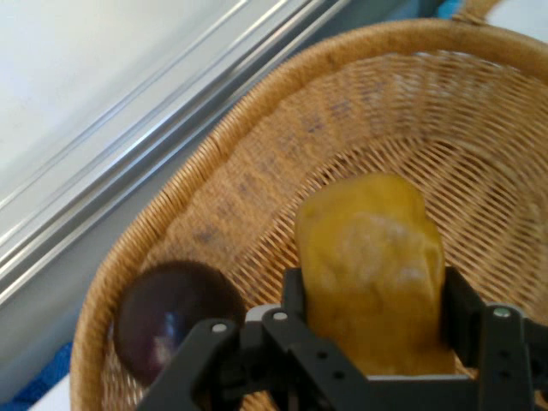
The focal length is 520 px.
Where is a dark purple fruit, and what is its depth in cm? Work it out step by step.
Position in the image: (177, 294)
Edge pixels: (114, 348), (225, 277)
Span in the image = √((225 - 114)² + (348 - 277)²) = 132 px
True span ≈ 7.4 cm
Distance from the camera = focal length · true span / span in the image = 520 · 7.4 / 132 = 29.2 cm
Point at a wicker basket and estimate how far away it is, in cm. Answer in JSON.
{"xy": [437, 103], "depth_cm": 36.1}
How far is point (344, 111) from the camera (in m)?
0.372
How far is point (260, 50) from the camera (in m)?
0.487
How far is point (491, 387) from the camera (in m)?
0.100
